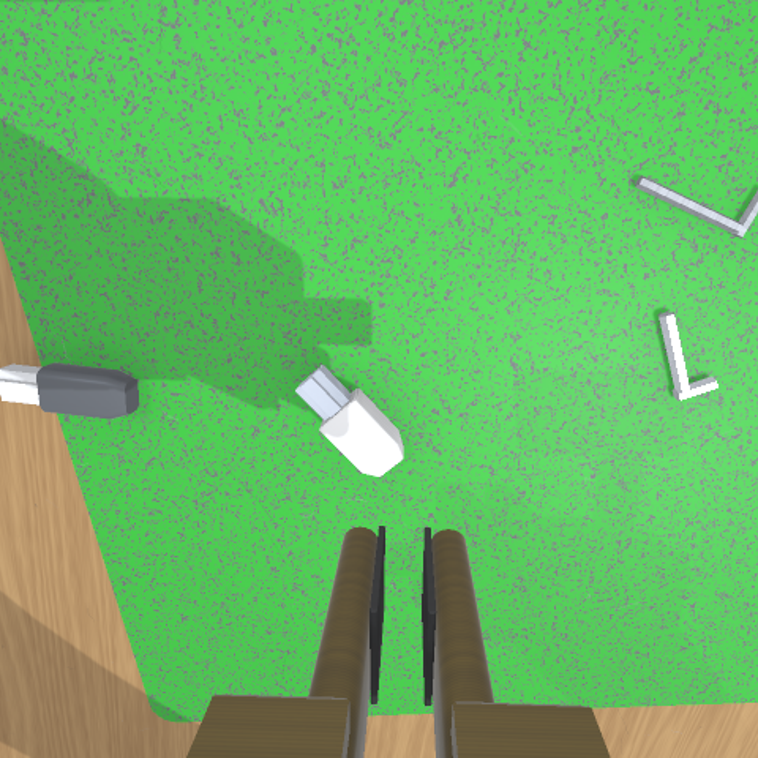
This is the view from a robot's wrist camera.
In gripper-forward terms, how far away is the hex key at (705,210) from the tips in millimeters? Roughly is fine. ~67 mm.
Measure the gap from the fingertips to the hex key at (679,363). In millimeters, please. Roughly is fine. ~119 mm.
What's the remaining forward stroke to the plug at (352,424) in millimeters? Roughly is fine. ~56 mm.
Would a 75 mm advance of the TCP along its approach vector fall short of the plug at (70,389)? No.
